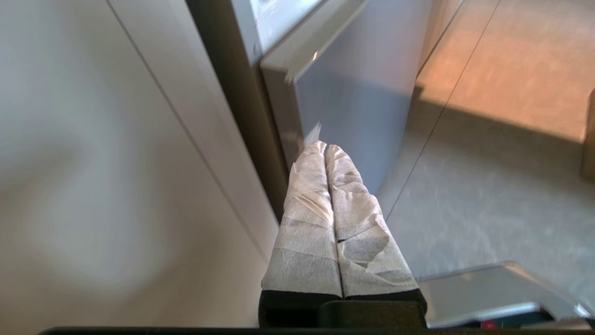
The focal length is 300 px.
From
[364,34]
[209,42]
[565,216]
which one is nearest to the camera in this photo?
[209,42]

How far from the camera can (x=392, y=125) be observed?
0.892 m

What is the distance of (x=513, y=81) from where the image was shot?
53.19 inches

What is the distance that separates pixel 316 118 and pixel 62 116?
0.281m

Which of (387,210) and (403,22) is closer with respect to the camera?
(403,22)

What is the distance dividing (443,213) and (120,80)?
3.500 feet

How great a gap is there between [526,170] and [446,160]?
0.908 ft

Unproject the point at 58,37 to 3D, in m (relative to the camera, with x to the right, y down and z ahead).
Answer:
(-0.156, -0.088, 0.197)

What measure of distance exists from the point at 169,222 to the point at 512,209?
3.666ft

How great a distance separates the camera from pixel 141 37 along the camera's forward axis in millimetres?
244

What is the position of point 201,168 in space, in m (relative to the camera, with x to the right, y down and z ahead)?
(-0.115, -0.005, 0.367)

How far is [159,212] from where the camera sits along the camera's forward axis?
0.333 m

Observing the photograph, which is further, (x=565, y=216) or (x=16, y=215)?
(x=565, y=216)

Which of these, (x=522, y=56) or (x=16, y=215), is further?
(x=522, y=56)

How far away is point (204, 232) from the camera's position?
16.50 inches

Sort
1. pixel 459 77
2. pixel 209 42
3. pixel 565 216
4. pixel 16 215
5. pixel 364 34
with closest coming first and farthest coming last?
1. pixel 16 215
2. pixel 209 42
3. pixel 364 34
4. pixel 565 216
5. pixel 459 77

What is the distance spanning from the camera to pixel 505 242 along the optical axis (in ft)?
3.199

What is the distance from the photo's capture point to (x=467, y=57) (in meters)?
1.482

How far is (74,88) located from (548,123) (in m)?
1.530

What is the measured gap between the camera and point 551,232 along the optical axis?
0.974m

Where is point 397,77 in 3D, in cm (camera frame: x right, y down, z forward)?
(24.1, -22.8, 73.1)

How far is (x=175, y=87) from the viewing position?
29.2 cm

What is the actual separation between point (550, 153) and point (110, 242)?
4.636 ft
